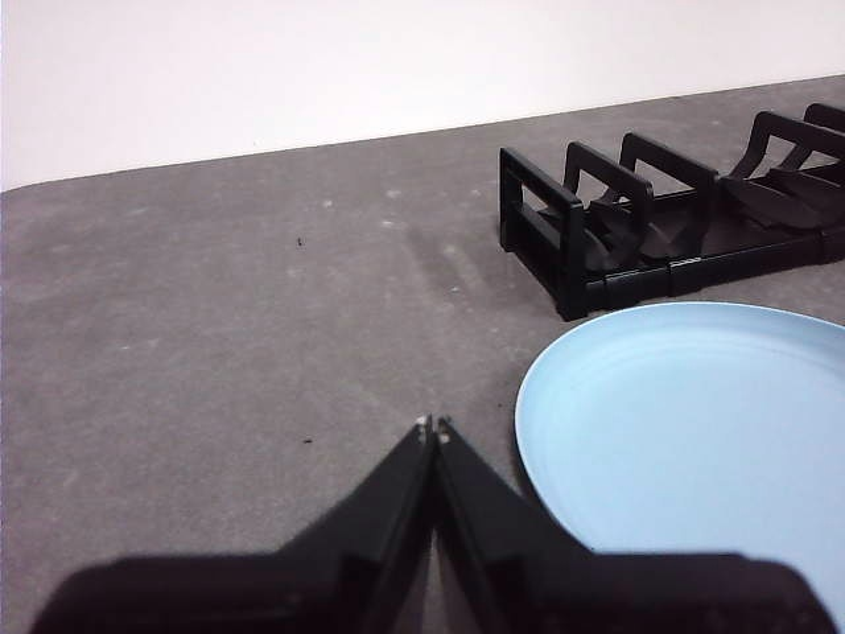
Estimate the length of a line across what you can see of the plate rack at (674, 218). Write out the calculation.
True size ≈ 9.7 cm
Edge pixels: (667, 147), (688, 292)
Size in the image = sqrt((688 - 667)^2 + (292 - 147)^2) = 147 px
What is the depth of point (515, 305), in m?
0.398
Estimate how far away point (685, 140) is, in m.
0.651
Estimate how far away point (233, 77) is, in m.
0.694
